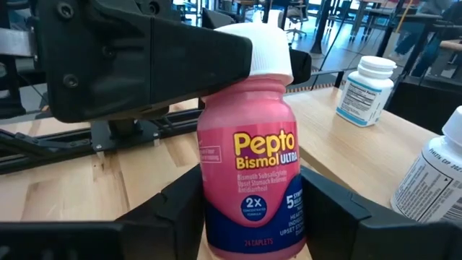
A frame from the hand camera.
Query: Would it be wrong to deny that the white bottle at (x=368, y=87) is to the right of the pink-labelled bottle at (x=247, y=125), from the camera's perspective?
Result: yes
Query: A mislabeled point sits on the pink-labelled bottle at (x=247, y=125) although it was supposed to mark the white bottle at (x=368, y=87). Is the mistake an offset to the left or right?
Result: left
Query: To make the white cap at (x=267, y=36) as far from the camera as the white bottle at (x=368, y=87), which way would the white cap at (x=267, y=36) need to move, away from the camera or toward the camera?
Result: away from the camera
